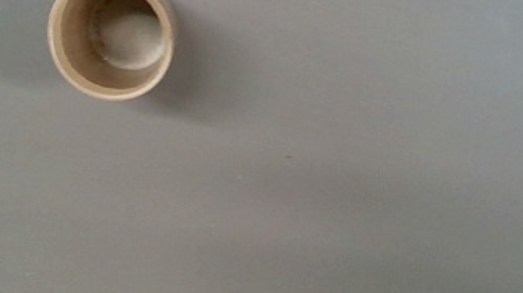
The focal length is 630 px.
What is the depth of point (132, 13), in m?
0.514
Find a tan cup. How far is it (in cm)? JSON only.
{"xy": [109, 25], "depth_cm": 51.5}
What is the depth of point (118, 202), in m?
0.556
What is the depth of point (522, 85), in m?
0.547
